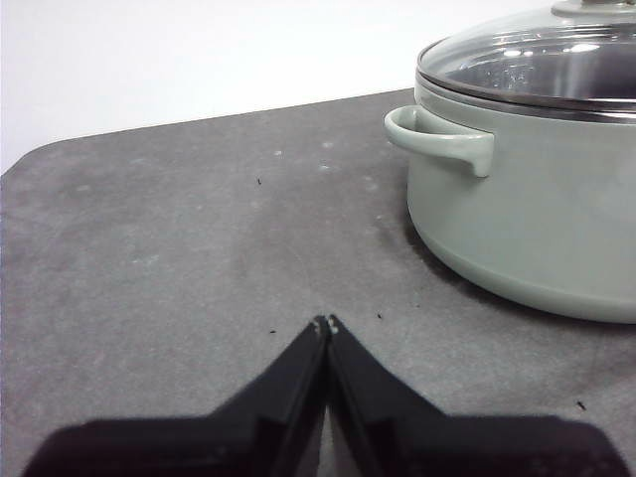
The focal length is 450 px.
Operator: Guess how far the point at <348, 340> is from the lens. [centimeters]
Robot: Estimated at 11.1 cm.
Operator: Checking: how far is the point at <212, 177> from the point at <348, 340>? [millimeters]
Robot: It's about 463 mm.
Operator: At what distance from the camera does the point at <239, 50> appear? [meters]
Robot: 0.709 m or so.
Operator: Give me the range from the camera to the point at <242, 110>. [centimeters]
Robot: The point at <242, 110> sits about 75.9 cm away.
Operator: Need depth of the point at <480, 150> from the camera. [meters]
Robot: 0.240 m or so.
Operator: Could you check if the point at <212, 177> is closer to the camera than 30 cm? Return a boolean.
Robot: false
